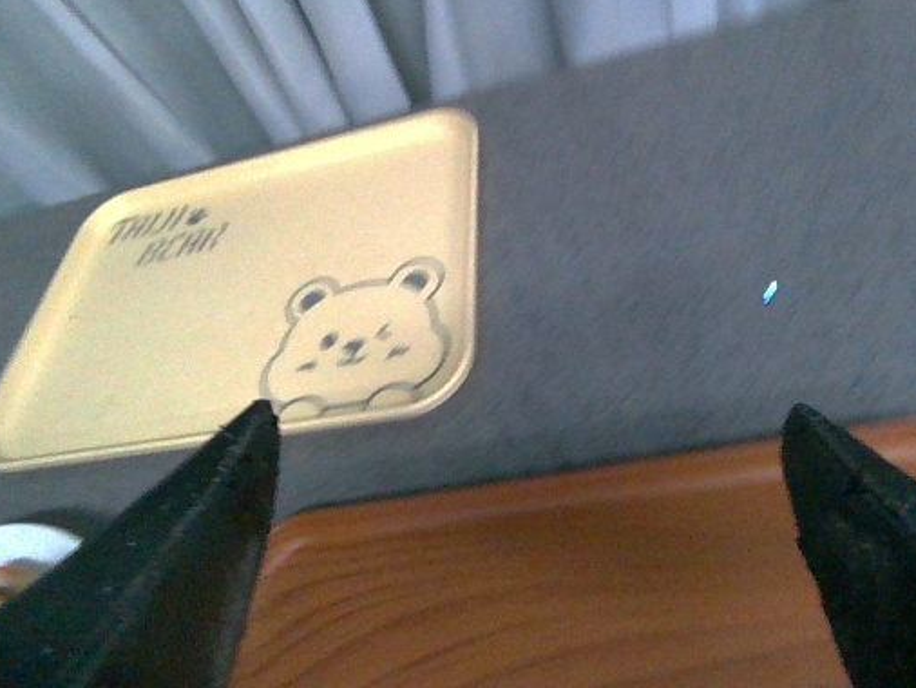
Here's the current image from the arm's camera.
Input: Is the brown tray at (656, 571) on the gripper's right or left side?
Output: right
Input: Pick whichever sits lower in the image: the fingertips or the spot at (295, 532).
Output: the spot at (295, 532)
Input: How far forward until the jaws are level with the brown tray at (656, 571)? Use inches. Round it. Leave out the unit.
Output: 4
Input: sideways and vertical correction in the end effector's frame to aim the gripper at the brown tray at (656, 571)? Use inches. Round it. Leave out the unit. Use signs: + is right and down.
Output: (3, 7)
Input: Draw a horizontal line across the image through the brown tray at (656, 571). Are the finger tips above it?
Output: yes
